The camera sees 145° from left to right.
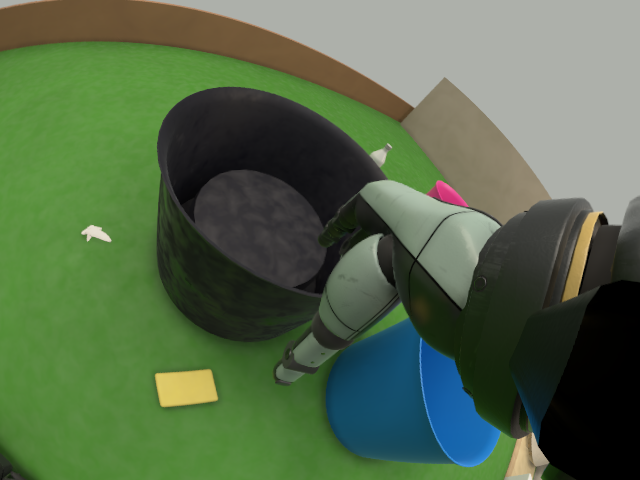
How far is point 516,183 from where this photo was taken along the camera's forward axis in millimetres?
2294

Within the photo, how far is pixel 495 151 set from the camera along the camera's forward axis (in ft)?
7.937

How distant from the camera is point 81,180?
1.705 ft

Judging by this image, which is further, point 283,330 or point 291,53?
point 291,53

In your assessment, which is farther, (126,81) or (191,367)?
(126,81)

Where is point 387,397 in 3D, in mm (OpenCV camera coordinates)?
(141, 328, 444)

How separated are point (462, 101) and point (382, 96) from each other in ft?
3.553

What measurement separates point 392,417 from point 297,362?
17.75 inches

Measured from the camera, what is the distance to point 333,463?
0.506 m

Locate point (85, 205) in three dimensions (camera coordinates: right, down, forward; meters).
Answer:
(-0.677, -0.100, 0.502)

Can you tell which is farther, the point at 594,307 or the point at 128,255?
the point at 128,255

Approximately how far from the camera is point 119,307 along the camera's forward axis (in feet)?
1.491

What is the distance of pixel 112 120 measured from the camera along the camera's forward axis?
26.99 inches

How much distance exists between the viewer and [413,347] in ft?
1.498

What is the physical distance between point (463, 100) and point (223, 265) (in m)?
3.528

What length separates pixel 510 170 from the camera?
2.324m

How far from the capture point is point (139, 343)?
44.3cm

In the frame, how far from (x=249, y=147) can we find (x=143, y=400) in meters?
0.733

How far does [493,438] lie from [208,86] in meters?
1.944

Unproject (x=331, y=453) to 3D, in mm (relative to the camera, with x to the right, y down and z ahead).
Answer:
(32, 590, 524)

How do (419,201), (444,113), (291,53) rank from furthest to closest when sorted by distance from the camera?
(444,113) → (291,53) → (419,201)

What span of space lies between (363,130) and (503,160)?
182.9cm

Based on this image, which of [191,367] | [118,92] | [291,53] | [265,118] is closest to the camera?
[191,367]
